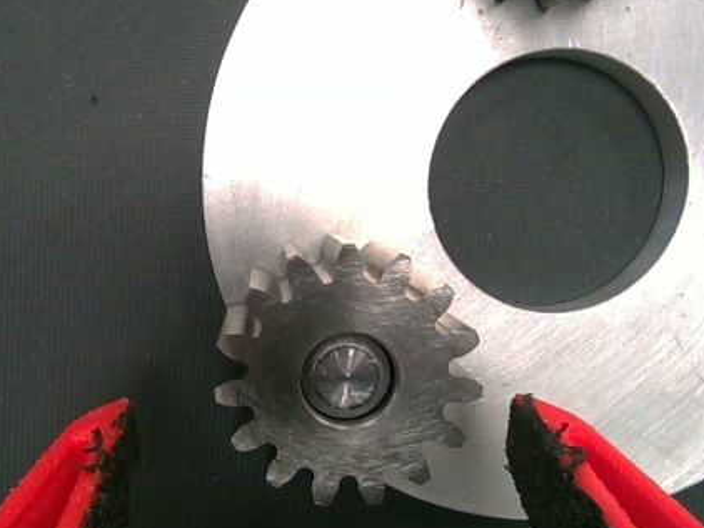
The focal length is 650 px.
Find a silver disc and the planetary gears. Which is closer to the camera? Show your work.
Silver disc: pixel (314, 162), depth ≈ 12.1 cm
Planetary gears: pixel (344, 392), depth ≈ 9.8 cm
Compare the depths: 9.8 < 12.1
Closer: planetary gears
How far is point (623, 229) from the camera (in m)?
0.128
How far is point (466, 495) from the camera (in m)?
0.129
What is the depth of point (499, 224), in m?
0.127
